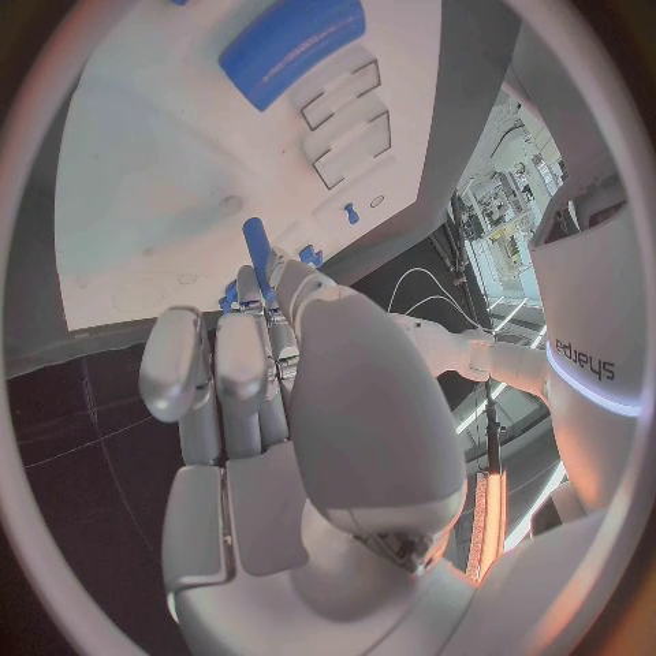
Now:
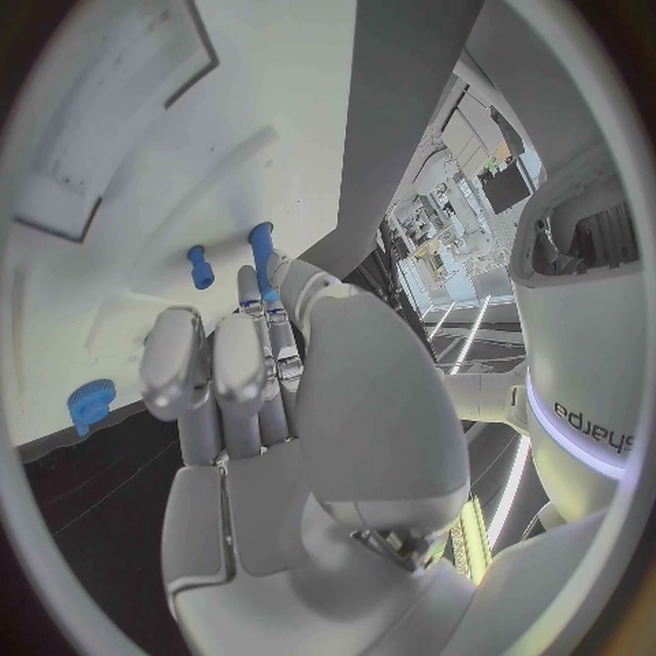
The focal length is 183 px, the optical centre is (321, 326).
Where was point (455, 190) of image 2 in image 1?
[534, 173]
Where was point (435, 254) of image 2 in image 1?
[511, 240]
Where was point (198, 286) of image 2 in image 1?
[348, 221]
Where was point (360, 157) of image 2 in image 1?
[431, 160]
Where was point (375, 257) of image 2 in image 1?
[445, 228]
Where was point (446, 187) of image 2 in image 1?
[524, 169]
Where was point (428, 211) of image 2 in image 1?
[507, 191]
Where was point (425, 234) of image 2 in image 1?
[503, 216]
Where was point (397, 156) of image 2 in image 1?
[457, 156]
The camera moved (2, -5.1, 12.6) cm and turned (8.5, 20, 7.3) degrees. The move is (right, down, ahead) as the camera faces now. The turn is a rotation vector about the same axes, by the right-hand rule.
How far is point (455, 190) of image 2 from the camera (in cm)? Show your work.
Match in image 1: (534, 173)
Lens distortion: too large to triangulate
Estimated depth: about 190.2 cm
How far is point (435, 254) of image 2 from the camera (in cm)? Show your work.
Match in image 1: (511, 240)
Lens distortion: too large to triangulate
Estimated depth: about 294.0 cm
